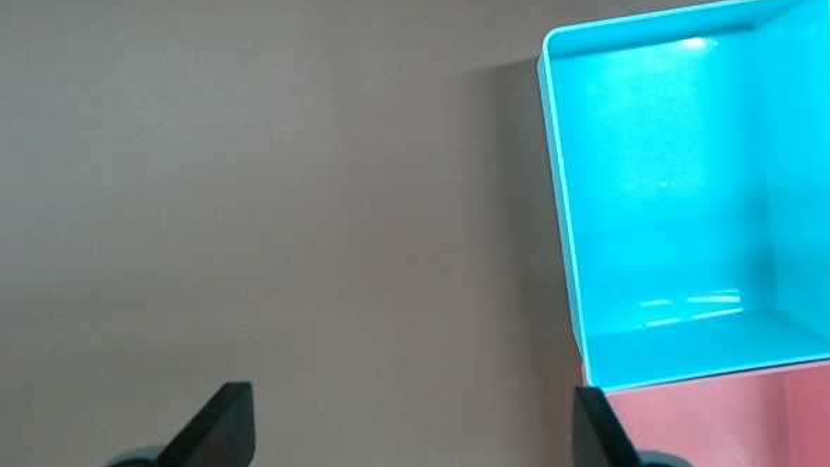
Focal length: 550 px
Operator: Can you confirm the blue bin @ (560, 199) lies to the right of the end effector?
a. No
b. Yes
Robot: b.
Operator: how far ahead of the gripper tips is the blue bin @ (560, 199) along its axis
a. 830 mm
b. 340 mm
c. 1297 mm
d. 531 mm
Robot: b.
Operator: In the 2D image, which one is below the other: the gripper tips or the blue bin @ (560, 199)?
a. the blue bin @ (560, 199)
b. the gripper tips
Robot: b.
